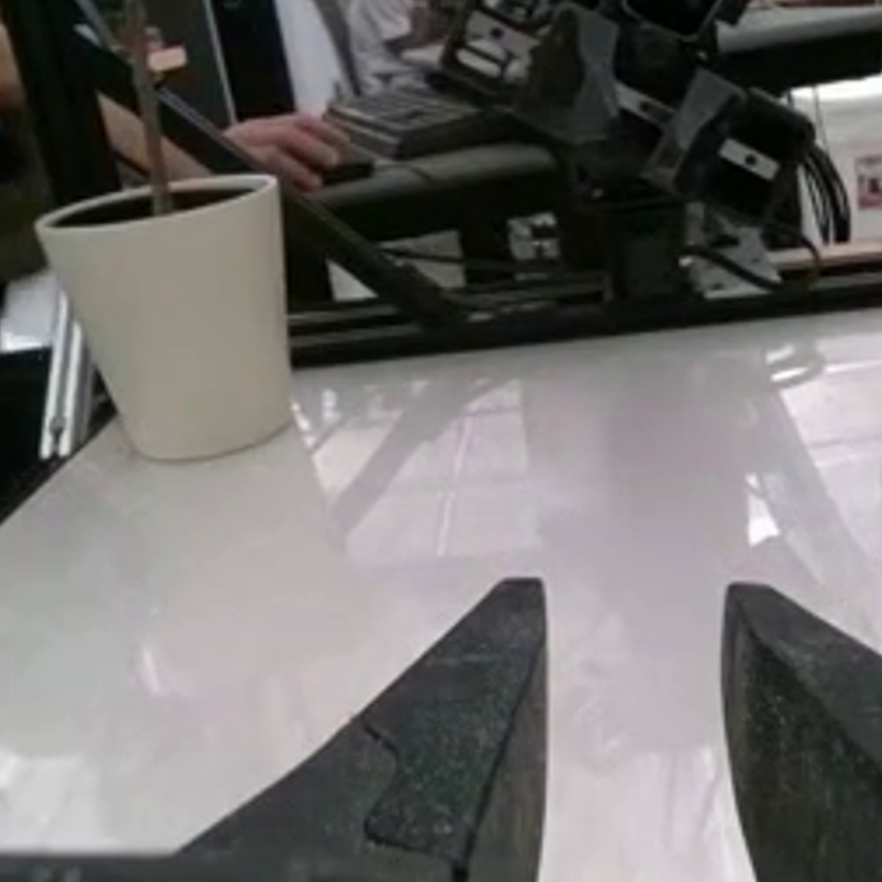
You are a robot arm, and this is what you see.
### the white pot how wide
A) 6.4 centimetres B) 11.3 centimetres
B)

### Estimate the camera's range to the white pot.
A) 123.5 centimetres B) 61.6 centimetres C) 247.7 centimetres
B)

